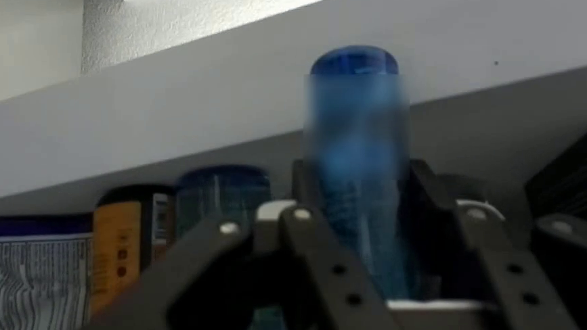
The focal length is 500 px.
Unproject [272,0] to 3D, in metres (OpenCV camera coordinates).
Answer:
(-0.026, -0.202, 0.595)

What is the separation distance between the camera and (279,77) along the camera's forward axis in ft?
0.682

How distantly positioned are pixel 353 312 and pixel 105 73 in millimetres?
203

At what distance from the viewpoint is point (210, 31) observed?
614mm

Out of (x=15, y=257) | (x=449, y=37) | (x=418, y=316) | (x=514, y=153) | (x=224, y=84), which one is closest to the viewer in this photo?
(x=418, y=316)

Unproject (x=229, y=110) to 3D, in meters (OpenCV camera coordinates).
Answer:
(-0.028, -0.024, 0.213)

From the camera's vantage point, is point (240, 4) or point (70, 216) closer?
point (70, 216)

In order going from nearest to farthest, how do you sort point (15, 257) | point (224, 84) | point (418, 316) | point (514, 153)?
point (418, 316), point (224, 84), point (514, 153), point (15, 257)

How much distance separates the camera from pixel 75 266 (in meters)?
0.290

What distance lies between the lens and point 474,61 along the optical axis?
0.595 feet

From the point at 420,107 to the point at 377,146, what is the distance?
44 millimetres

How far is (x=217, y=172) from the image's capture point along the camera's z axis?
9.02 inches

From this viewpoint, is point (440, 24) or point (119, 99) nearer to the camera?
point (440, 24)

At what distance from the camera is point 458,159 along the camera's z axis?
25.5 cm

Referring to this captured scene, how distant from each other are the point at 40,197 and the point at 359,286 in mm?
213

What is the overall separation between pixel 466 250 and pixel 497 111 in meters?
0.102

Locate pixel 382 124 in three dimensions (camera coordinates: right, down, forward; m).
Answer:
(0.028, -0.013, 0.157)

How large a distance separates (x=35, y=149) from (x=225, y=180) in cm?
10.3

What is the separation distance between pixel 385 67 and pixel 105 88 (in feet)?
0.482

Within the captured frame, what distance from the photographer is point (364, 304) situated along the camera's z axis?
0.294 ft

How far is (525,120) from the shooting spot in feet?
0.694

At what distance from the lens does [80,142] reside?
23.8 centimetres
